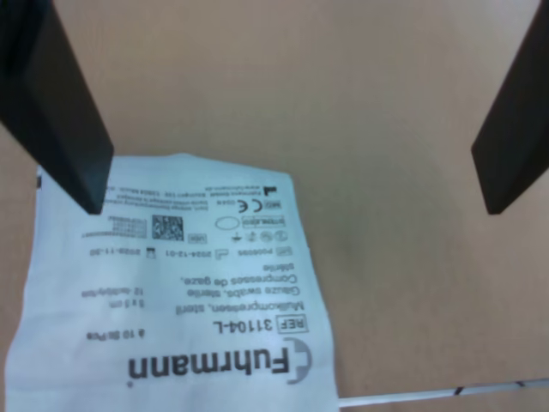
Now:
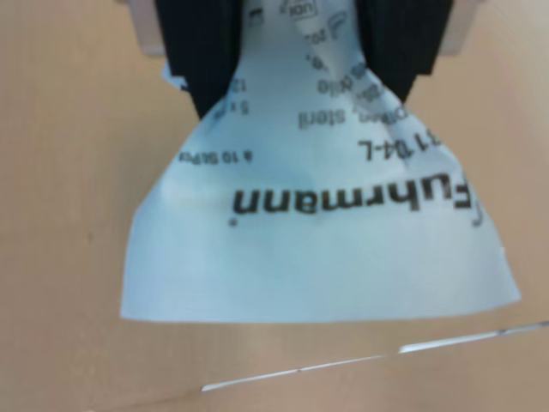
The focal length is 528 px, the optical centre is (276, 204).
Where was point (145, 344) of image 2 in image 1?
out of view
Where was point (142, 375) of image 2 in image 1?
out of view
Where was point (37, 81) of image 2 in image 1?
out of view
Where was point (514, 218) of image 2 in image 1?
[481, 237]
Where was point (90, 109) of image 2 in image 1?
out of view
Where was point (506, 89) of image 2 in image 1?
[480, 87]
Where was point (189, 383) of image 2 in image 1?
out of view
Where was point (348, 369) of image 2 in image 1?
out of view
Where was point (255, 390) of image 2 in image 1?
out of view
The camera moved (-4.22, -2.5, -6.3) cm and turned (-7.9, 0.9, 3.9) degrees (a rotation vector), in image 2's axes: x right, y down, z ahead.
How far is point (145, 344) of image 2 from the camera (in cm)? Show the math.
In image 1: out of view, so can't triangulate
Depth ≈ 20.9 cm
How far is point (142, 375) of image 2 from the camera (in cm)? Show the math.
In image 1: out of view, so can't triangulate
Depth ≈ 20.4 cm
